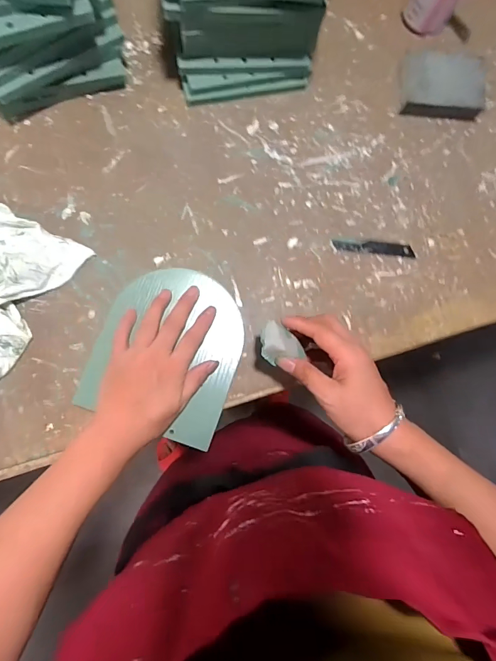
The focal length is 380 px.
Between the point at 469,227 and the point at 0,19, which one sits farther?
the point at 469,227

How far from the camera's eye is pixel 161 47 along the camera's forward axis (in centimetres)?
44.7

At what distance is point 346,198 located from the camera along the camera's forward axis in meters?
0.450

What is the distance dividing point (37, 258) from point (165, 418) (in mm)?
221

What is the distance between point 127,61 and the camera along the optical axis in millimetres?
442

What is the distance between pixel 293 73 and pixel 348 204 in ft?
0.540

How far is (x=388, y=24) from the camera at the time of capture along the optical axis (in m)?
0.484

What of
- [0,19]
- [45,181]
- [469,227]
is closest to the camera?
[0,19]

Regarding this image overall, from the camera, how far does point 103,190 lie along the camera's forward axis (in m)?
0.423

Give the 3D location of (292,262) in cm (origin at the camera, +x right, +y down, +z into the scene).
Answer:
(5.1, -7.9, 43.2)

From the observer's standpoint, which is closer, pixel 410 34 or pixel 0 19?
pixel 0 19

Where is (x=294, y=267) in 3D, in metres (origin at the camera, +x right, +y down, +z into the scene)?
(0.053, -0.073, 0.432)

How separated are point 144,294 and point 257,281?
0.125 metres

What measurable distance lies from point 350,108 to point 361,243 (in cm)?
17.2

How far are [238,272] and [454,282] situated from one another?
0.840ft

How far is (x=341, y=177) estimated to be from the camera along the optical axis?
0.451 meters

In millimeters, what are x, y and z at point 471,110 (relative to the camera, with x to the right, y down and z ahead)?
(273, -270, 460)

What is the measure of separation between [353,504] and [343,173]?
376mm

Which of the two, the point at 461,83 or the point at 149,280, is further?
the point at 461,83

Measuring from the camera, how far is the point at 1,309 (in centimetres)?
39.0

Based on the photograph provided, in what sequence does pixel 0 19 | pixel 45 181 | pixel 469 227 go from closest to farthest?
pixel 0 19
pixel 45 181
pixel 469 227

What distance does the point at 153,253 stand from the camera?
41.9 centimetres

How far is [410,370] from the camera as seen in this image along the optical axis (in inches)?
53.47
